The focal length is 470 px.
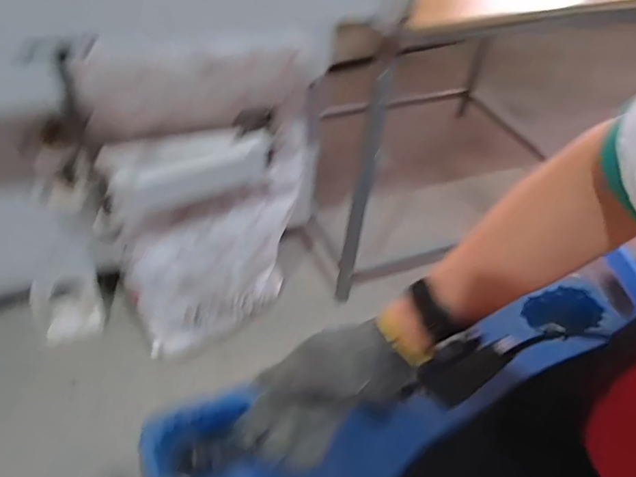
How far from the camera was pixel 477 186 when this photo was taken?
175.4 centimetres

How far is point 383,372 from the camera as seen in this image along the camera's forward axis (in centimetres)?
38.8

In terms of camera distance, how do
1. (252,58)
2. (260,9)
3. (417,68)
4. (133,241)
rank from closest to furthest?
1. (260,9)
2. (252,58)
3. (133,241)
4. (417,68)

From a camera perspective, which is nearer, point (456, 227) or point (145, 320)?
point (145, 320)

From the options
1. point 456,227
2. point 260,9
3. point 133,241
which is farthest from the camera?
point 456,227

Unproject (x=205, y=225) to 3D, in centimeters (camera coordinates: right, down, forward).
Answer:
(-26.8, -3.2, 110.9)

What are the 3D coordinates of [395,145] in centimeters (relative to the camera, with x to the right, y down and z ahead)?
(30.1, -36.6, 186.9)

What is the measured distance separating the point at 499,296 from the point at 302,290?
992 millimetres

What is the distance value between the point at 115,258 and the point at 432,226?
103.9cm

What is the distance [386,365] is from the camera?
0.384 metres

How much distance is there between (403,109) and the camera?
6.458 feet

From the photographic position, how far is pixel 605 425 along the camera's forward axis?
518 millimetres

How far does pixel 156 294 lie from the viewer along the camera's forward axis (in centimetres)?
108.8

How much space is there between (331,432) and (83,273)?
100.8 centimetres

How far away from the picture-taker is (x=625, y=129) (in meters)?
0.275

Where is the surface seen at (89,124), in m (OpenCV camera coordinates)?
(-0.433, -0.217, 0.876)

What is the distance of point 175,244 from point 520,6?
1.489 m

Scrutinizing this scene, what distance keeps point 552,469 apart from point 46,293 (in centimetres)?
115.5

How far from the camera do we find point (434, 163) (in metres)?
1.813

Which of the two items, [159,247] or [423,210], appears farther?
[423,210]

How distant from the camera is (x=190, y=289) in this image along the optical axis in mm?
1111

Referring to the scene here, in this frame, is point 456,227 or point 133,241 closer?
point 133,241

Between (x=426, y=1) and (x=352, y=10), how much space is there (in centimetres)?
105.9
